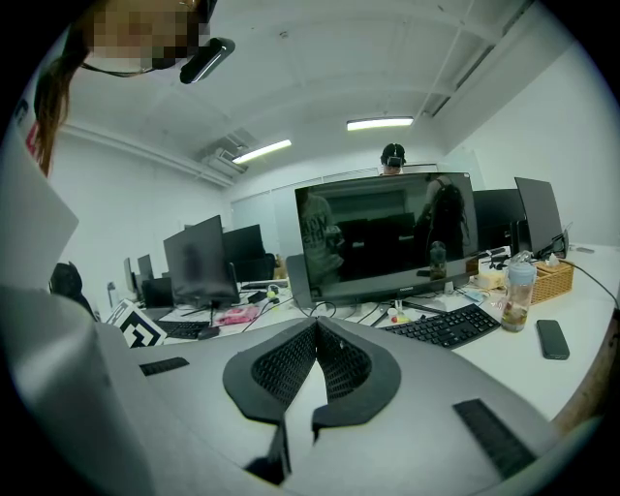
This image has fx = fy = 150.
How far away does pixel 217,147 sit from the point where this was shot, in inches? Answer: approx. 98.1 in
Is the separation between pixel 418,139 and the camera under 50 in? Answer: no
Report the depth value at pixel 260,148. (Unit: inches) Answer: approx. 88.4 in
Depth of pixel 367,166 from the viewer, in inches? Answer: approx. 108.7 in
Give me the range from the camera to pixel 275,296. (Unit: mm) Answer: approx. 692 mm
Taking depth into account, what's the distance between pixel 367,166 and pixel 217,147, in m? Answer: approx. 3.311 m
